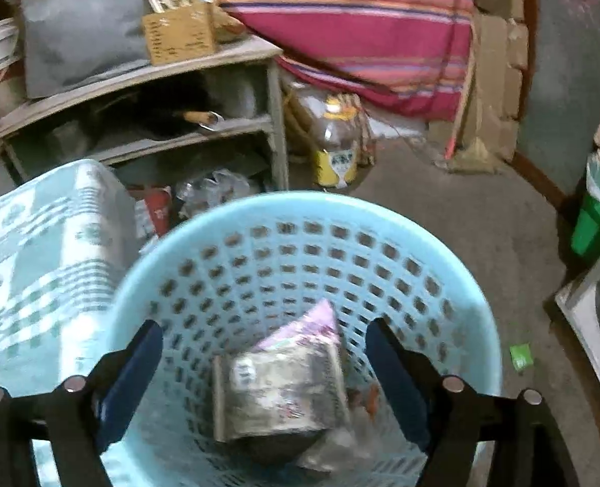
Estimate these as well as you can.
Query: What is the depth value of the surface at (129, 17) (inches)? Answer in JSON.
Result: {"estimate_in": 19.4}
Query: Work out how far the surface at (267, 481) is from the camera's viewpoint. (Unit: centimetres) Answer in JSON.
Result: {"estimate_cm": 23.7}
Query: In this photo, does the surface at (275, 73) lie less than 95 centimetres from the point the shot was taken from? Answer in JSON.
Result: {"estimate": true}
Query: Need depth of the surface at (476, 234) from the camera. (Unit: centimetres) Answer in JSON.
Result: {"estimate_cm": 95.5}
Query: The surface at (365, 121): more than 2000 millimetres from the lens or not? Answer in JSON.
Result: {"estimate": false}
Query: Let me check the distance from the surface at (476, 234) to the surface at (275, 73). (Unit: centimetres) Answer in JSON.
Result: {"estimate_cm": 82.9}
